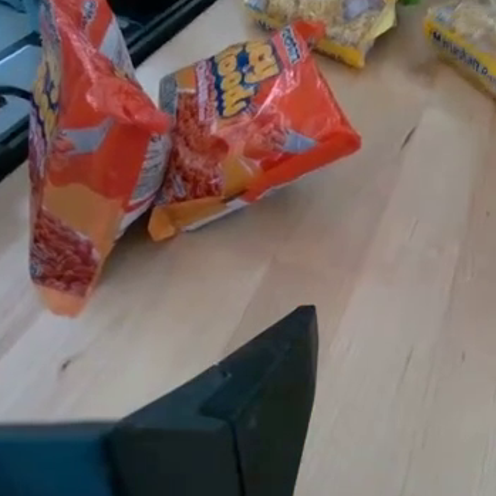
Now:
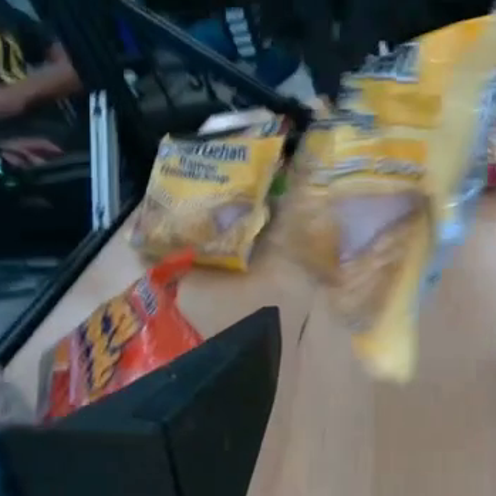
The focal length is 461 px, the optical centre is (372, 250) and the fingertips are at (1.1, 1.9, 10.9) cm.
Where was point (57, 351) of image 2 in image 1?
[181, 77]
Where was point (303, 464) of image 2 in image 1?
[394, 244]
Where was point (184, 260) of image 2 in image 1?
[318, 28]
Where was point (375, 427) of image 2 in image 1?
[466, 236]
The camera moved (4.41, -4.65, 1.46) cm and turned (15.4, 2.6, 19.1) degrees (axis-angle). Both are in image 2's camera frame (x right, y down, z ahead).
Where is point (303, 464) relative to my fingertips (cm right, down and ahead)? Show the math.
Same point in image 1: (394, 244)
Lens distortion: small
Without the rotation = (394, 244) rotated by (-15.4, -2.6, -19.1) degrees = (391, 364)
Parallax in y = 364 - 464 = -100 px
Pixels from centre = 364 - 250 = 114 px
Depth = (focal length × move down - pixels from centre × move ahead) / parallax = (461 × (-4.65) - 114 × 1.46) / (-100) = (-2143.65 - 166.44) / (-100) = -2310.09 / (-100) = 23.1 cm
Right of the camera = (x - centre x) × depth / focal length = (303 - 372) × 23.1 / 461 = -3.5 cm
Down from the camera = (y - centre y) × depth / focal length = (464 - 250) × 23.1 / 461 = 10.7 cm
Offset = (right, down, depth) - fingertips = (-3.5, 10.7, 23.1) - (1.1, 1.9, 10.9) = (-4.6, 8.8, 12.2) cm
Between the fingers? no
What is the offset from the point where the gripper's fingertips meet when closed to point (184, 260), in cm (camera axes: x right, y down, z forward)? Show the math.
Same point in image 1: (318, 28)
Lens distortion: small
Without the rotation = (318, 28) rotated by (-15.4, -2.6, -19.1) degrees = (257, 193)
Parallax in x = 257 - 184 = 73 px
Pixels from centre = 257 - 372 = -115 px
Depth = (focal length × move right - pixels from centre × move ahead) / parallax = (461 × 4.41 - (-115) × 1.46) / 73 = (2033.01 - (-167.9)) / 73 = 2200.91 / 73 = 30.1 cm
Right of the camera = (x - centre x) × depth / focal length = (184 - 372) × 30.1 / 461 = -12.3 cm
Down from the camera = (y - centre y) × depth / focal length = (260 - 250) × 30.1 / 461 = 0.7 cm
Offset = (right, down, depth) - fingertips = (-12.3, 0.7, 30.1) - (1.1, 1.9, 10.9) = (-13.4, -1.2, 19.2) cm
Between the fingers? no
